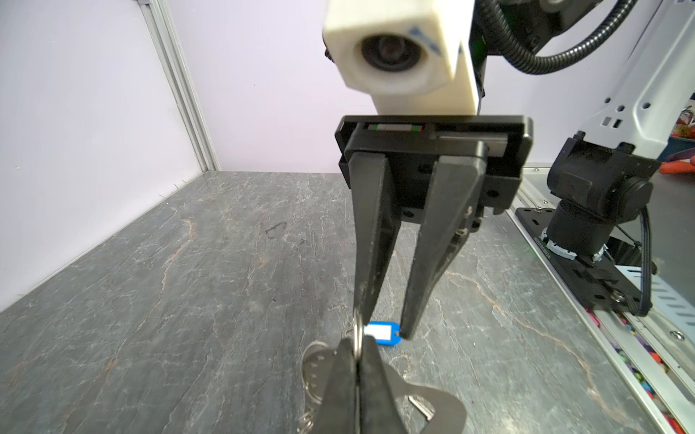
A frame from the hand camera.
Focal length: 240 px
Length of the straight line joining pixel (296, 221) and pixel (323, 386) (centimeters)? 27.8
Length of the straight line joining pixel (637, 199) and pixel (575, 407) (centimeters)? 21.5
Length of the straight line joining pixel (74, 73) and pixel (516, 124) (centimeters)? 64.9
